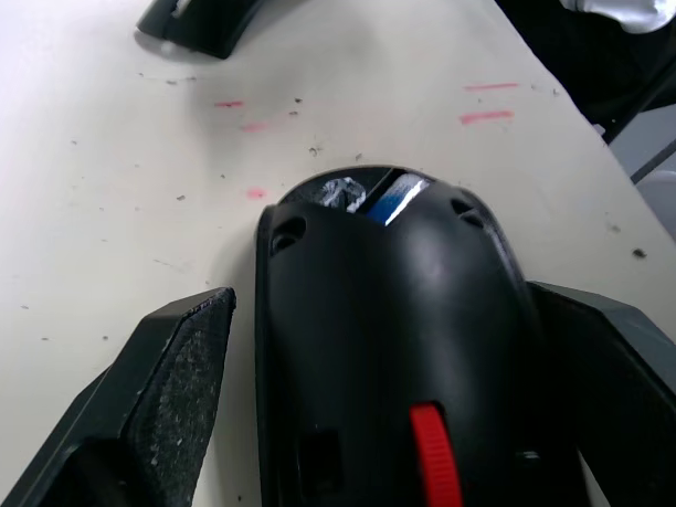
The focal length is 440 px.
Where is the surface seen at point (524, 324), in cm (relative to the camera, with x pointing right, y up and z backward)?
(3.7, -1.4, -8.5)

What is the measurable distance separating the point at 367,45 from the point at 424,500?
18.8cm

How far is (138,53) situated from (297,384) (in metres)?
0.19

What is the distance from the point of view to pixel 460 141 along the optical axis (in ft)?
0.51

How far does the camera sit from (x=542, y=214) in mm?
133

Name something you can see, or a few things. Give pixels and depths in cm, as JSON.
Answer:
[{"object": "red wheel", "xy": [432, 461], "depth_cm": 6.7}]

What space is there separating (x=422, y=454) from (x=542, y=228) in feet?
0.29

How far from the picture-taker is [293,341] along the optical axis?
0.08m

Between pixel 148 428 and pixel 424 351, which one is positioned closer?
pixel 148 428

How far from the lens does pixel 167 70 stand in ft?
0.62

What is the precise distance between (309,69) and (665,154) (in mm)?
233

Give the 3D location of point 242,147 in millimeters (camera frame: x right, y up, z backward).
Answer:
(-34, 38, -156)

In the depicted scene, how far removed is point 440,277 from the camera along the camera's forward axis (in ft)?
0.30

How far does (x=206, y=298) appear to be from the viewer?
9.0 cm

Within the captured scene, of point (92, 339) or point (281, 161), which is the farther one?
point (281, 161)

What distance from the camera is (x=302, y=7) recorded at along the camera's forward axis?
8.82 inches

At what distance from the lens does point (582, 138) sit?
6.13 inches

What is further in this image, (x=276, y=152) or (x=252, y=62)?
(x=252, y=62)
